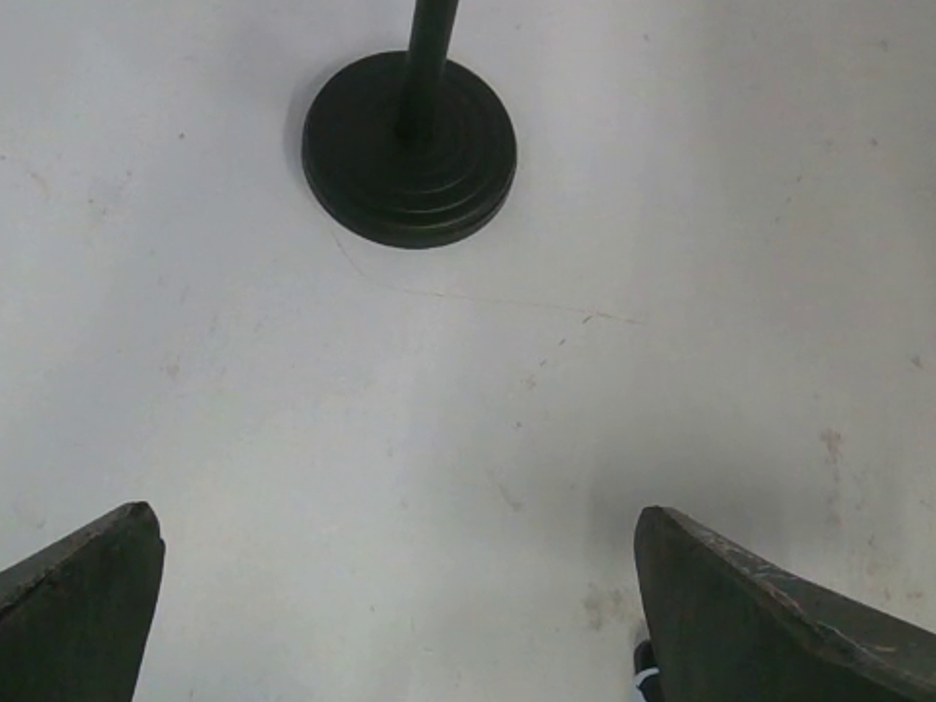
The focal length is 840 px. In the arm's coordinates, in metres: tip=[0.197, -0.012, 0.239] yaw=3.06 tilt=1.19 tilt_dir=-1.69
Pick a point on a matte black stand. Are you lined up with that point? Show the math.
Matte black stand: pixel (412, 145)
Going straight down, the gripper lands at: (352, 623)
Error right in the picture ≈ 0.027 m
Error up in the picture ≈ 0.236 m
Picture right, in the arm's axes = (cos(yaw), sin(yaw)) = (cos(3.06), sin(3.06)) = (-0.997, 0.082)
Picture up, in the arm's axes = (-sin(yaw), cos(yaw)) = (-0.082, -0.997)
Move = error right × picture right + error up × picture up = 0.027 × (-0.997, 0.082) + 0.236 × (-0.082, -0.997) = (-0.046, -0.233) m
New position = tip + move = (0.197, -0.012) + (-0.046, -0.233) = (0.151, -0.245) m
Distance to move = √((-0.046)² + (-0.233)²) = 0.237 m
Lined up (within 0.02 m)? 0.237 ≥ 0.02, so no
